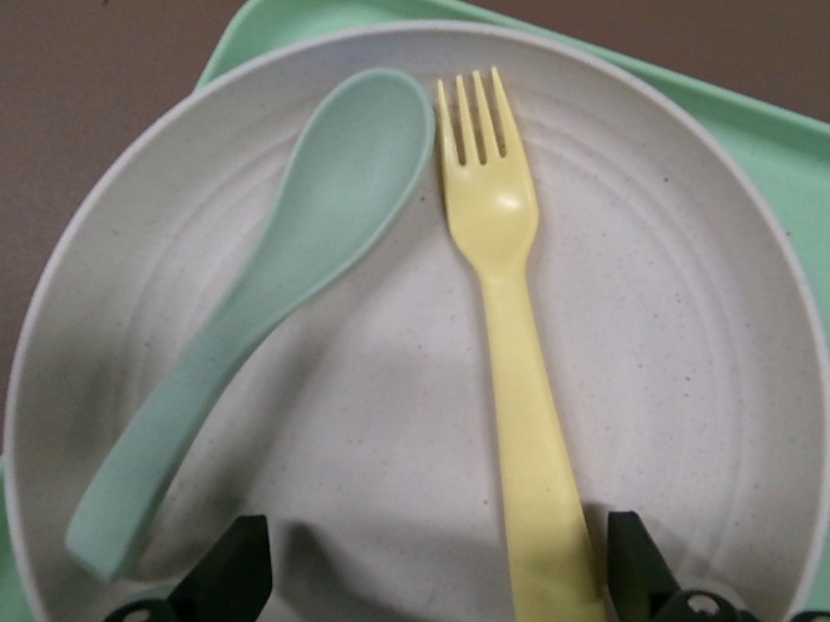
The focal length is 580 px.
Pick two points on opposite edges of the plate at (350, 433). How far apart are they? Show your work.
Real span: about 19.5 cm
Opposite edges: (20, 345), (823, 345)
Span in the image = 823 - 20 = 803 px
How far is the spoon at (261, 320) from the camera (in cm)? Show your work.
Real span: about 14.6 cm
Opposite edges: (105, 580), (408, 76)
Span in the image = sqrt((408 - 105)^2 + (580 - 76)^2) = 588 px
Depth = focal length * real span / span in the image = 580 * 14.6 / 588 = 14.4 cm
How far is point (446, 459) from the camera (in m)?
0.155
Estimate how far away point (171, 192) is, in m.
0.156
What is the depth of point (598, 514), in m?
0.151
